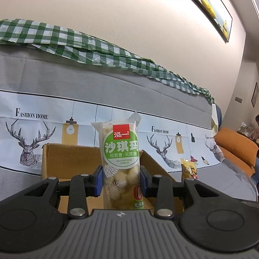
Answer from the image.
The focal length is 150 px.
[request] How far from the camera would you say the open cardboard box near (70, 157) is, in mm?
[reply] 328 millimeters.
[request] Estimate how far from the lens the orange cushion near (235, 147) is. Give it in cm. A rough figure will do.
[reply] 105 centimeters.
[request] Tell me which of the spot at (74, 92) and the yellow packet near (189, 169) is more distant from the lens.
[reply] The spot at (74, 92).
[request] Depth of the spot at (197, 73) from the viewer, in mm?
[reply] 1091 millimeters.
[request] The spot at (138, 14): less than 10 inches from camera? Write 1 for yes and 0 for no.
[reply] 0
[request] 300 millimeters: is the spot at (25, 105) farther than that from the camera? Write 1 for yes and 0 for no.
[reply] 1
